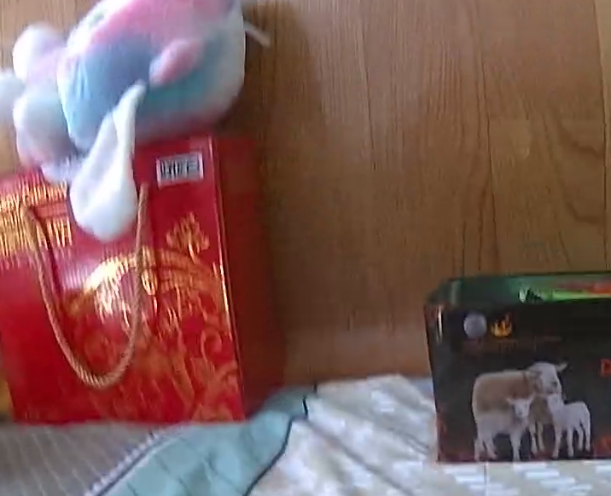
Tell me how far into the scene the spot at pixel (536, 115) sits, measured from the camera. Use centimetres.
Around 44.3 centimetres.
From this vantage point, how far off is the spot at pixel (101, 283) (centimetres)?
Looks like 42.9 centimetres.
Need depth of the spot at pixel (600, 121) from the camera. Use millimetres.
About 430 millimetres.
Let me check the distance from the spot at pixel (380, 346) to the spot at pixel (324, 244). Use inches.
Close to 3.6 inches.
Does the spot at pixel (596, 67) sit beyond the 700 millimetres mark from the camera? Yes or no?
No.
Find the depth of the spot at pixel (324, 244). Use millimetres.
The depth is 500 millimetres.
